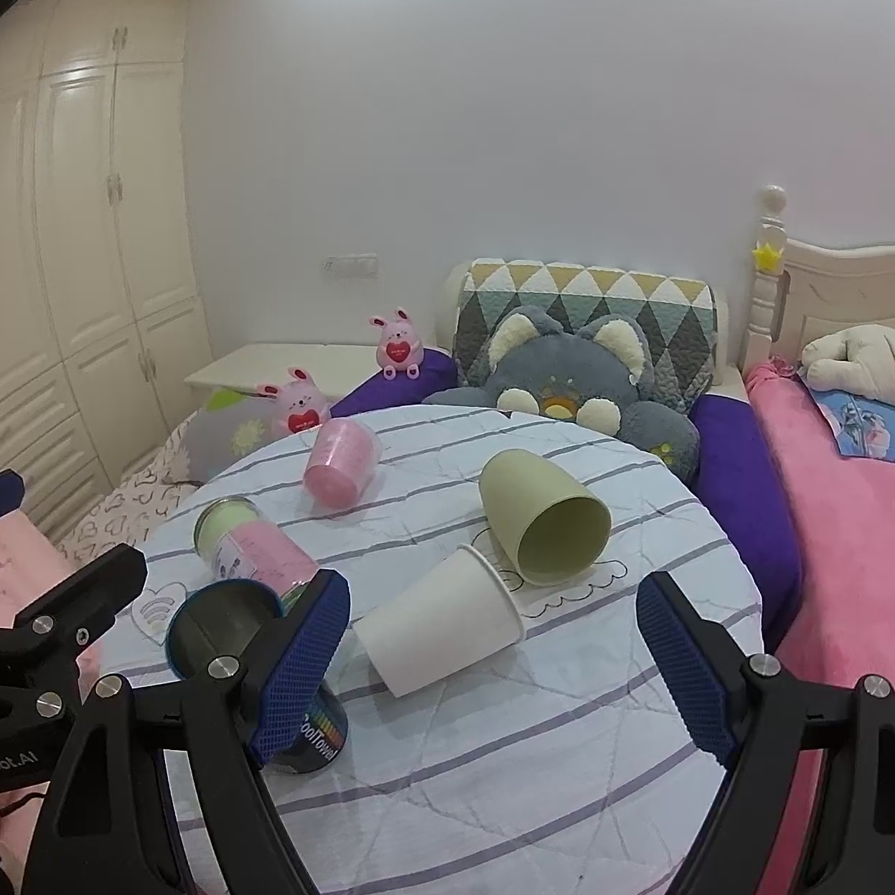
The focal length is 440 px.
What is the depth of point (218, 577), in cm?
26.3
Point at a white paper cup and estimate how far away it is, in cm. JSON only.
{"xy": [457, 616], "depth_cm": 23.3}
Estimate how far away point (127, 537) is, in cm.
92.2
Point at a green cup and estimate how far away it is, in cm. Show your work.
Position in the image: (553, 529)
Opposite edges: (486, 463), (589, 566)
Size in the image = √((589 - 486)² + (566 - 463)²) = 146 px
Physical size ≈ 11.4 cm
Depth = focal length · physical size / size in the image = 440 · 11.4 / 146 = 34.4 cm
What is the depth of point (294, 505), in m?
0.396
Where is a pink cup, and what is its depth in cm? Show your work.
Position in the image: (346, 451)
Opposite edges: (327, 506), (356, 421)
Size in the image = √((356 - 327)² + (506 - 421)²) = 90 px
Physical size ≈ 8.4 cm
Depth = focal length · physical size / size in the image = 440 · 8.4 / 90 = 41.1 cm
